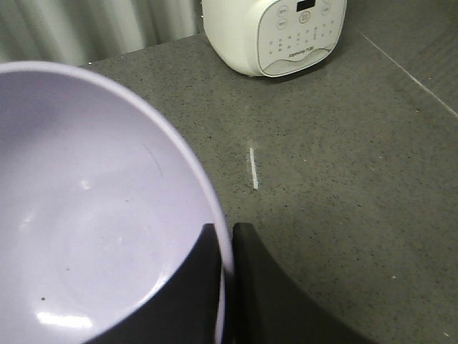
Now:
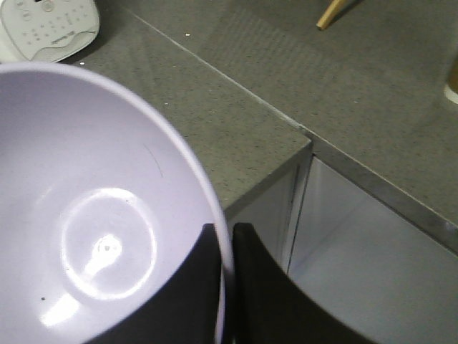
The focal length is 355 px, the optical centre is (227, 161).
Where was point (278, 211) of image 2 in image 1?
out of view
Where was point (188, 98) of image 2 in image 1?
[436, 159]
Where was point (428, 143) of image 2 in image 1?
out of view
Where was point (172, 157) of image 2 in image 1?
moved
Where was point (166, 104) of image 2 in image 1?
[406, 160]
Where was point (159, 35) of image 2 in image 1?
[394, 66]
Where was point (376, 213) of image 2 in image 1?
out of view
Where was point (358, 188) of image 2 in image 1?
out of view
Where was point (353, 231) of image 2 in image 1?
out of view
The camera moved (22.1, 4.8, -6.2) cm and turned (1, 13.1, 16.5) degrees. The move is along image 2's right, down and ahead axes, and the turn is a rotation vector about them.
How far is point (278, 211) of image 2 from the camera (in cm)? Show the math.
In image 1: out of view, so can't triangulate
Estimated depth: about 60.3 cm
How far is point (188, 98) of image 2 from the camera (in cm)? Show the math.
In image 1: (436, 159)
Lens distortion: small
With the camera's turn undone = (436, 159) rotated by (-1, -13.1, -16.5) degrees = (332, 122)
Parallax in x = 332 - 188 = 144 px
Pixels from centre = 332 - 227 = 105 px
Depth = (focal length * move right - pixels from centre * move ahead) / parallax = (355 * 22.1 - 105 * (-6.2)) / 144 = (7845.5 - (-651)) / 144 = 8496.5 / 144 = 59.0 cm
